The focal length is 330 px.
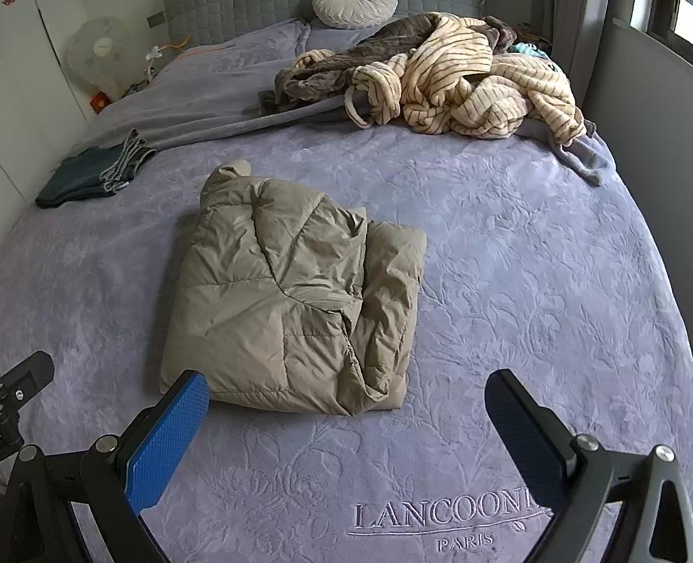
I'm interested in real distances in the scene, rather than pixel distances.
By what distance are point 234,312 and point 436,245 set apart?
305 mm

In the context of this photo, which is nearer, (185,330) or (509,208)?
(185,330)

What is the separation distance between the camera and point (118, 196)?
2.105ft

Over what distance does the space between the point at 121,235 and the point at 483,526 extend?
75.6 centimetres

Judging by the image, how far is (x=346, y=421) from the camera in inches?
13.46

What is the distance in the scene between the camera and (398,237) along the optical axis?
0.378 meters

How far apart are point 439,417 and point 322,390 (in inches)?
5.78

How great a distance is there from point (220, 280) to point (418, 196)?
350mm

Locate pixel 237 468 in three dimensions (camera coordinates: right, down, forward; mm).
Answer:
(-124, 213, 317)

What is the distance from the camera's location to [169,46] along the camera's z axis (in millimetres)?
1216

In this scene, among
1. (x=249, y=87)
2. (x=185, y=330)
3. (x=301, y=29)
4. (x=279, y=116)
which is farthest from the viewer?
(x=301, y=29)

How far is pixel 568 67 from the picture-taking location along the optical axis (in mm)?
976

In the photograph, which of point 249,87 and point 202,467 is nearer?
point 202,467

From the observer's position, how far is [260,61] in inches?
40.93

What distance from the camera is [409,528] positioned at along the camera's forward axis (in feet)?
0.842

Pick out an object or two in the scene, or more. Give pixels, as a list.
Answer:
- grey wall panel (686, 214)

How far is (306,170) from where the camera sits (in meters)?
0.606

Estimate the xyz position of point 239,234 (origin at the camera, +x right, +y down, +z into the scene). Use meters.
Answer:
(-0.127, -0.055, 0.374)
